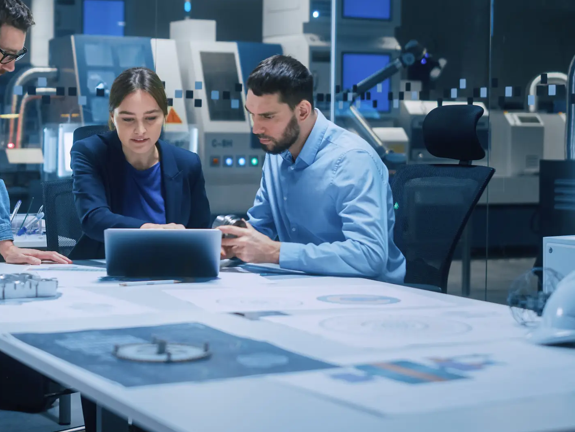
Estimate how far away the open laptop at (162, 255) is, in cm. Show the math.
Edge pixels: (105, 252), (220, 254)
Actual size ≈ 28.2 cm
Size in the image = √((220 - 105)² + (254 - 252)²) = 115 px
Focal length ≈ 890 px
Depth = focal length · actual size / size in the image = 890 · 28.2 / 115 = 218.2 cm
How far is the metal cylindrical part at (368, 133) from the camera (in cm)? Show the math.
Edge pixels: (348, 107), (384, 155)
Actual size ≈ 35.5 cm
Size in the image = √((384 - 348)² + (155 - 107)²) = 60 px
Depth = focal length · actual size / size in the image = 890 · 35.5 / 60 = 526.6 cm
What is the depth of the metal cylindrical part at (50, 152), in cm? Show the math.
Edge pixels: (50, 124), (49, 173)
Actual size ≈ 25.1 cm
Size in the image = √((50 - 49)² + (173 - 124)²) = 49 px
Depth = focal length · actual size / size in the image = 890 · 25.1 / 49 = 455.9 cm
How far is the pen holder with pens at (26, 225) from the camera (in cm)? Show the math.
Edge pixels: (11, 227), (43, 227)
Actual size ≈ 13.9 cm
Size in the image = 43 - 11 = 32 px
Depth = focal length · actual size / size in the image = 890 · 13.9 / 32 = 386.6 cm
